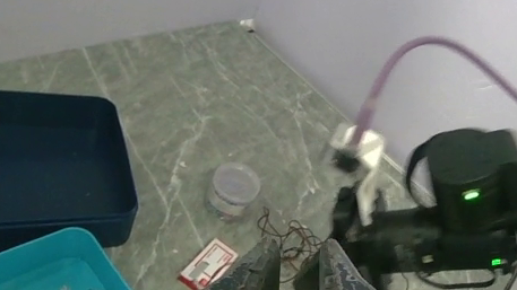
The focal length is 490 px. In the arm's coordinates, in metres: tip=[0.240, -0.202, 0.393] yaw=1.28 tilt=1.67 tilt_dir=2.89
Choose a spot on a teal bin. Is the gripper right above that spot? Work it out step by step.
Teal bin: pixel (49, 282)
Spot straight below the gripper: below the picture
Gap right in the picture ≈ -0.117 m
Gap up in the picture ≈ 0.183 m
Picture right, in the arm's axes = (cos(yaw), sin(yaw)) = (cos(1.28), sin(1.28)) = (0.287, 0.958)
Picture up, in the arm's axes = (-sin(yaw), cos(yaw)) = (-0.958, 0.287)
Move = gap right × picture right + gap up × picture up = -0.117 × (0.287, 0.958) + 0.183 × (-0.958, 0.287) = (-0.209, -0.060) m
Target = tip + move = (0.240, -0.202) + (-0.209, -0.060) = (0.031, -0.262) m
Length of the move = √((-0.209)² + (-0.060)²) = 0.217 m
Lined up (within 0.02 m)? 0.217 ≥ 0.02, so no
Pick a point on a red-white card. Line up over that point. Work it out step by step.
Red-white card: pixel (215, 257)
Spot straight below the gripper: below the picture
Gap right in the picture ≈ 0.039 m
Gap up in the picture ≈ 0.256 m
Picture right, in the arm's axes = (cos(yaw), sin(yaw)) = (cos(1.28), sin(1.28)) = (0.287, 0.958)
Picture up, in the arm's axes = (-sin(yaw), cos(yaw)) = (-0.958, 0.287)
Move = gap right × picture right + gap up × picture up = 0.039 × (0.287, 0.958) + 0.256 × (-0.958, 0.287) = (-0.234, 0.111) m
Target = tip + move = (0.240, -0.202) + (-0.234, 0.111) = (0.006, -0.091) m
Length of the move = √((-0.234)² + 0.111²) = 0.259 m
Already lined up (within 0.02 m)? 0.259 ≥ 0.02, so no
